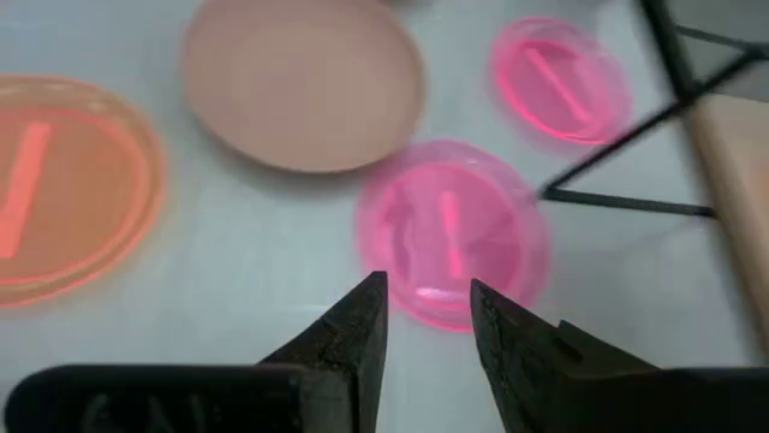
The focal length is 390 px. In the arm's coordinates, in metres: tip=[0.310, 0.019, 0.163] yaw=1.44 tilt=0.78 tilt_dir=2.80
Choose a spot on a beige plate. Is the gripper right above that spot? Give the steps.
Beige plate: pixel (303, 66)
Spot straight below the gripper: (351, 344)
Gap right in the picture ~ -0.051 m
Gap up in the picture ~ 0.229 m
Picture right, in the arm's axes = (cos(yaw), sin(yaw)) = (cos(1.44), sin(1.44)) = (0.130, 0.991)
Picture up, in the arm's axes = (-sin(yaw), cos(yaw)) = (-0.991, 0.130)
Move = gap right * picture right + gap up * picture up = -0.051 * (0.130, 0.991) + 0.229 * (-0.991, 0.130) = (-0.234, -0.021) m
New position = tip + move = (0.310, 0.019) + (-0.234, -0.021) = (0.076, -0.002) m
Length of the move = sqrt((-0.234)**2 + (-0.021)**2) = 0.235 m
Lined up (within 0.02 m)? 0.235 >= 0.02, so no
